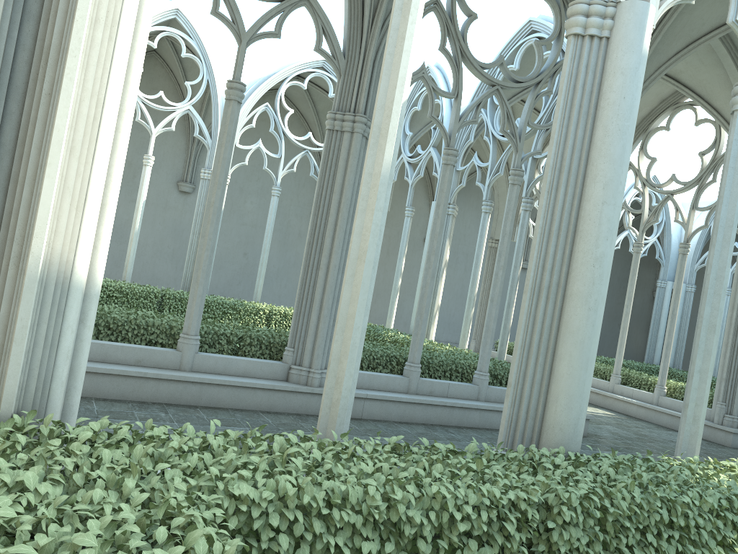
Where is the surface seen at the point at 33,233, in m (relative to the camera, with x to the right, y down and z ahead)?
(-1.51, -0.20, 2.88)

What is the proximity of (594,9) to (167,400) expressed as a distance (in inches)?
240

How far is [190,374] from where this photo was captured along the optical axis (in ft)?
25.8

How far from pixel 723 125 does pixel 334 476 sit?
13.4 meters

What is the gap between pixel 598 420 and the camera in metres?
12.8

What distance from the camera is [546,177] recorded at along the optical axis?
4.58 metres

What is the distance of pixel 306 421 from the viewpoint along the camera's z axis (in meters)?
8.01

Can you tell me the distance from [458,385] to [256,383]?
11.0 ft

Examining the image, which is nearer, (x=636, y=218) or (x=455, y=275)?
(x=455, y=275)

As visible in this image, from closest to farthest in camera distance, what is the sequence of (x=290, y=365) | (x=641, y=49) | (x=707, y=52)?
(x=641, y=49) < (x=290, y=365) < (x=707, y=52)

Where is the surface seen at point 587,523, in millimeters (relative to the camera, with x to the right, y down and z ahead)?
(1193, 1342, 3485)

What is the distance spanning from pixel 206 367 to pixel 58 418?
5.00 metres

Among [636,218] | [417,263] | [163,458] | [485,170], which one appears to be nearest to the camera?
[163,458]

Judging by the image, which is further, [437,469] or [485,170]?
[485,170]

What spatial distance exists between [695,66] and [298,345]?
1030 centimetres

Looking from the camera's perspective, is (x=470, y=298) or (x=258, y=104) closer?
(x=470, y=298)

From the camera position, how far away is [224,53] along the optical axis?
17832 millimetres

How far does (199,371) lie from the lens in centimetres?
808

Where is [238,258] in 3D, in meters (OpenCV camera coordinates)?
(-4.29, -0.61, 21.08)

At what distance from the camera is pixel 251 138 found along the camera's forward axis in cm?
2102

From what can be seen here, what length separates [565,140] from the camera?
15.0ft

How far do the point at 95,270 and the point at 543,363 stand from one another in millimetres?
2988

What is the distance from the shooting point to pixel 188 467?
8.85ft
